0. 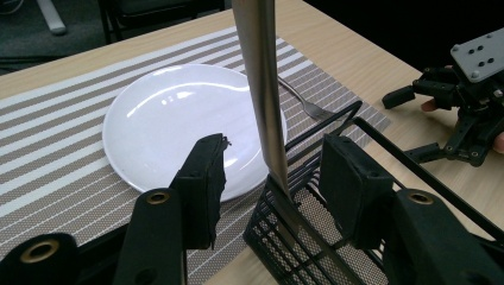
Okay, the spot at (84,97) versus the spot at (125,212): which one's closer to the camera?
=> The spot at (125,212)
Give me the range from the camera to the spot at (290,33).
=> About 46.3 centimetres
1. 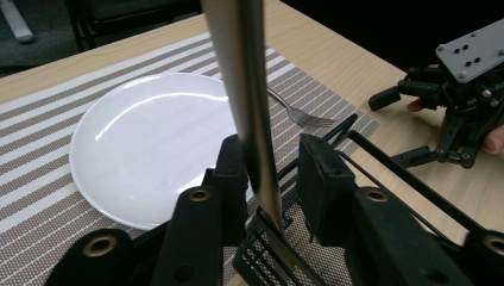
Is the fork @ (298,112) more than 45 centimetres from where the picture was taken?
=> No
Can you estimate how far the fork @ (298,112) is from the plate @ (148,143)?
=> About 18.6 centimetres
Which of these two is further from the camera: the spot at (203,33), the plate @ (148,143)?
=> The spot at (203,33)
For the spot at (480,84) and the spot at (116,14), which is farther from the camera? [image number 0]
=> The spot at (116,14)
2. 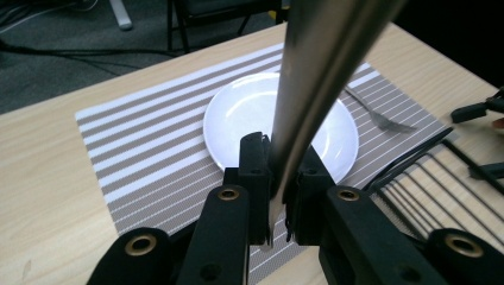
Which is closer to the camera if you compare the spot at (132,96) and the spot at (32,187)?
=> The spot at (32,187)
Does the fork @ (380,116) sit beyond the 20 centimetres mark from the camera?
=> Yes
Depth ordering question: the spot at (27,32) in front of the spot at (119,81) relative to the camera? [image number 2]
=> No
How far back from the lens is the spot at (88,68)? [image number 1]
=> About 33.8 centimetres
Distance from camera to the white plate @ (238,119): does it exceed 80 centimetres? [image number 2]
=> No
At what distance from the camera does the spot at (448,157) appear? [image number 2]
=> About 34.9 centimetres
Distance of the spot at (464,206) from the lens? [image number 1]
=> About 28.9 centimetres
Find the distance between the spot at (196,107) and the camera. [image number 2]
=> About 36.7 centimetres
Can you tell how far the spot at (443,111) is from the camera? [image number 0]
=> About 38.8 centimetres
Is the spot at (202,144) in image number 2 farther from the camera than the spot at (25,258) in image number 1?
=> Yes
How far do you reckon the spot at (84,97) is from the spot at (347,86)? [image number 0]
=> About 36.3 centimetres
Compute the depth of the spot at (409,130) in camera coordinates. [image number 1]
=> About 35.4 centimetres
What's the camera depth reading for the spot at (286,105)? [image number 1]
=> About 34.1 centimetres
